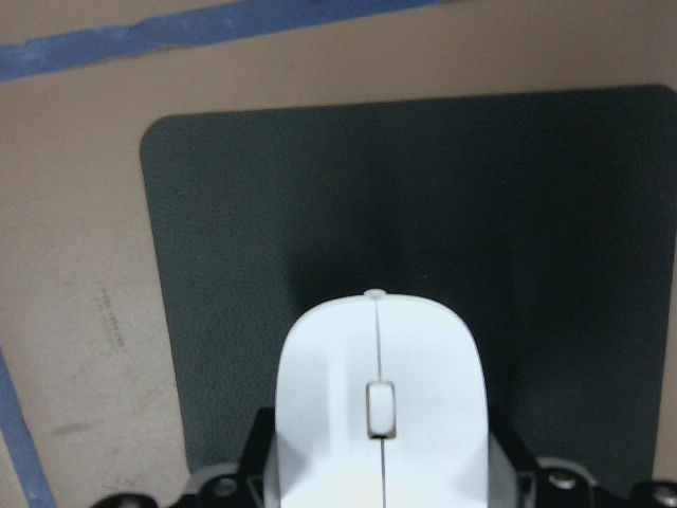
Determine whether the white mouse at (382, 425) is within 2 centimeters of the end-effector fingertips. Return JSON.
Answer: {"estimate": false}
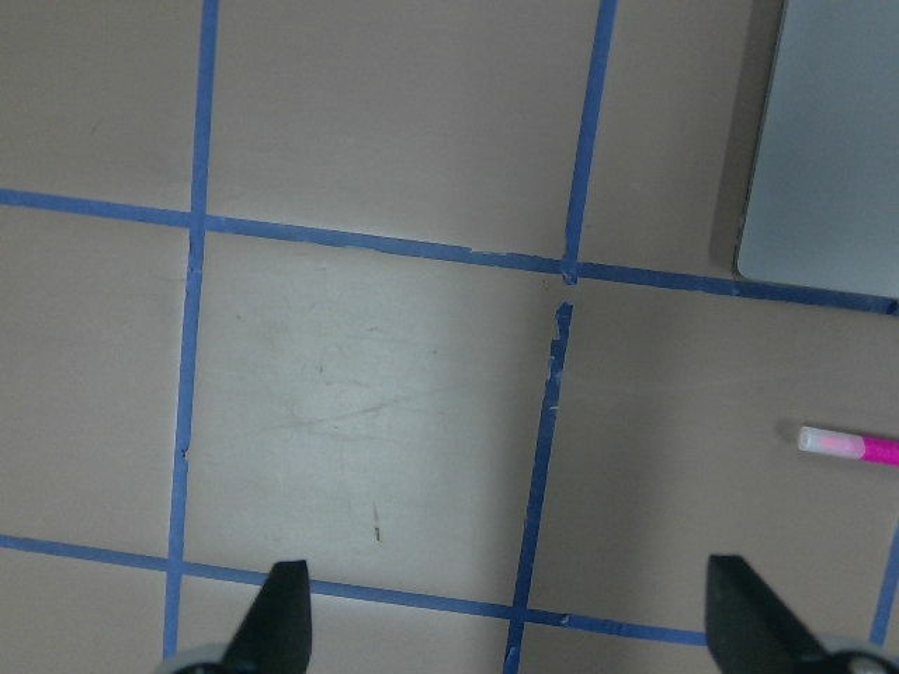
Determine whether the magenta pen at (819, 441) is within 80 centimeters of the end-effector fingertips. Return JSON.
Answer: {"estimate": true}
